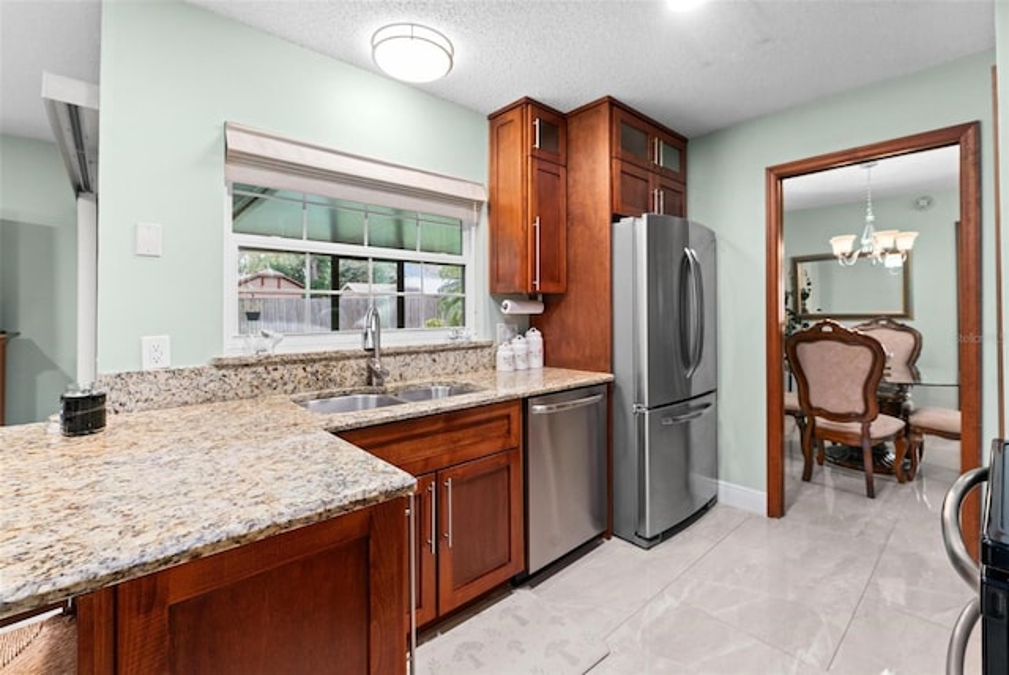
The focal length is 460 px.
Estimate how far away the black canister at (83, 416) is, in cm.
130.0
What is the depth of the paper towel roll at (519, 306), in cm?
284.0
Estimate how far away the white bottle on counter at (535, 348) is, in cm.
286.3
